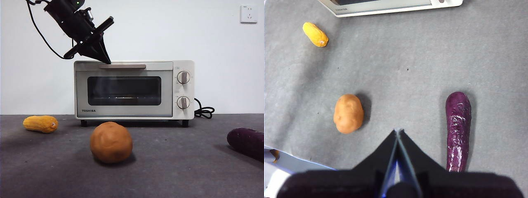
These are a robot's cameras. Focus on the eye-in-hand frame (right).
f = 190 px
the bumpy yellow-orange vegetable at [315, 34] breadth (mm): 43
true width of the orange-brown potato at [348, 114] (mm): 66
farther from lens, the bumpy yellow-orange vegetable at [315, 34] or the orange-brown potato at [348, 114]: bumpy yellow-orange vegetable
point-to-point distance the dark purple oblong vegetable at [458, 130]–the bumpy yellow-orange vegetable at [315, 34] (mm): 484
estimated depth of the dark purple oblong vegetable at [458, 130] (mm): 310
